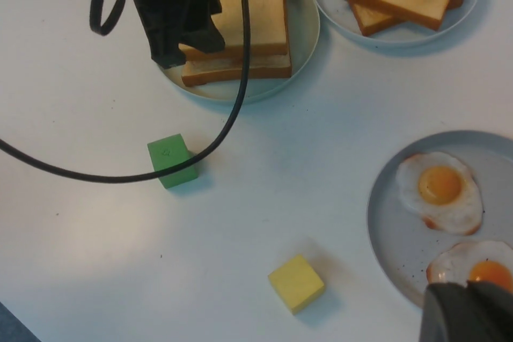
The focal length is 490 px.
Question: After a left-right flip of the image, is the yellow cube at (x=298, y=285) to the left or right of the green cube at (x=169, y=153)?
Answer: left

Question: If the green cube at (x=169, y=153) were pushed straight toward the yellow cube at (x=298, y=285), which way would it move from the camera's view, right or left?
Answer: right

